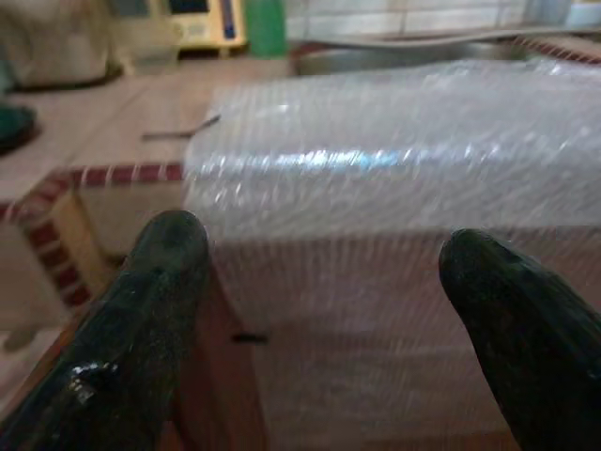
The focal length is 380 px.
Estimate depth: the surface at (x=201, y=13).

0.577m

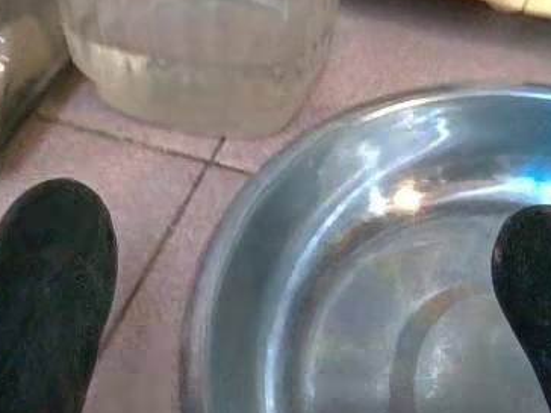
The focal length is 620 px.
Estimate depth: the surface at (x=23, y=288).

0.071m

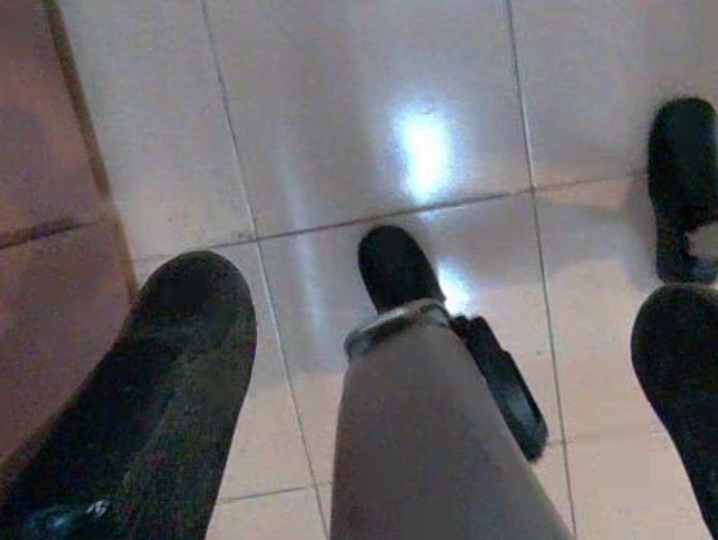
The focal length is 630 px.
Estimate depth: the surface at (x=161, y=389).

0.069m

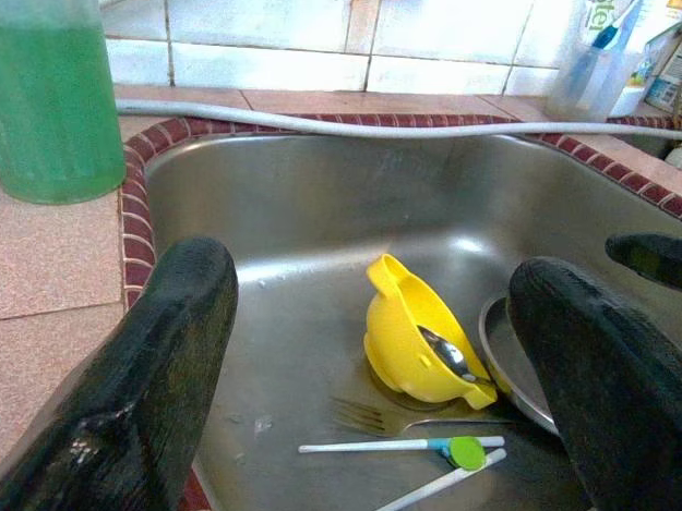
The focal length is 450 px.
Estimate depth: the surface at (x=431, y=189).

0.481m

